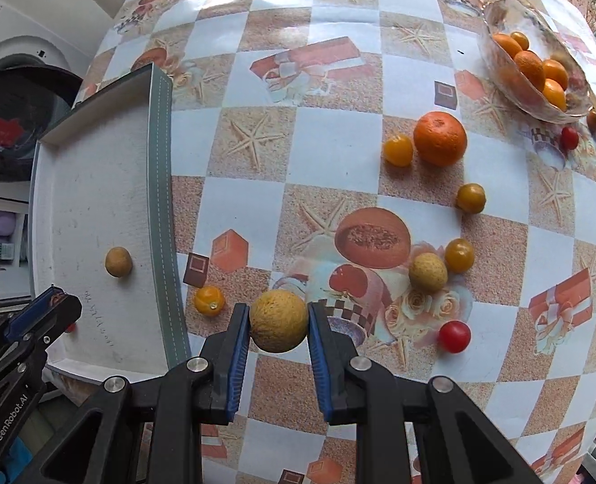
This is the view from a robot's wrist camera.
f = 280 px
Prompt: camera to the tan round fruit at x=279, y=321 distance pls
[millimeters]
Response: 102 mm.

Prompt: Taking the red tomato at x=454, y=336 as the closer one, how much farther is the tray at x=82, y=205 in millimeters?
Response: 73 mm.

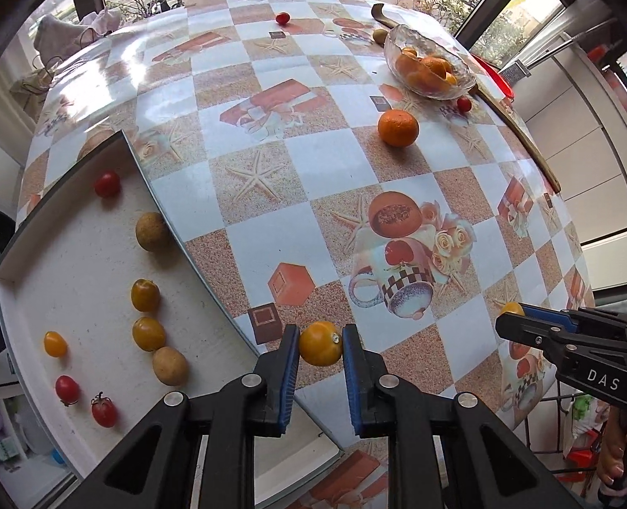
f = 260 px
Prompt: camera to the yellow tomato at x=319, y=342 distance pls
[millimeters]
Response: 107 mm.

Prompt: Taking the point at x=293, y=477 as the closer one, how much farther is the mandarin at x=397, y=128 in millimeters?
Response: 76 mm.

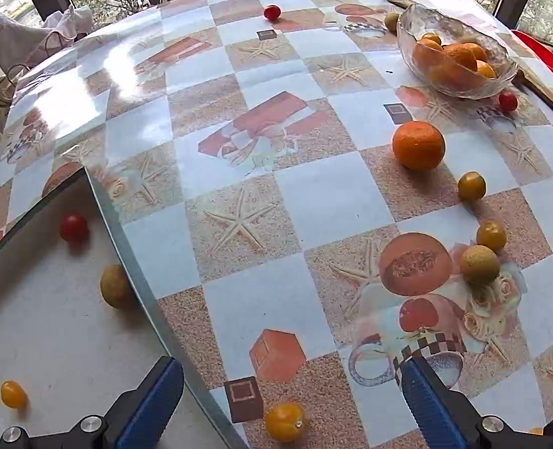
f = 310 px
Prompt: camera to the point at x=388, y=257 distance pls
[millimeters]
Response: 188 mm.

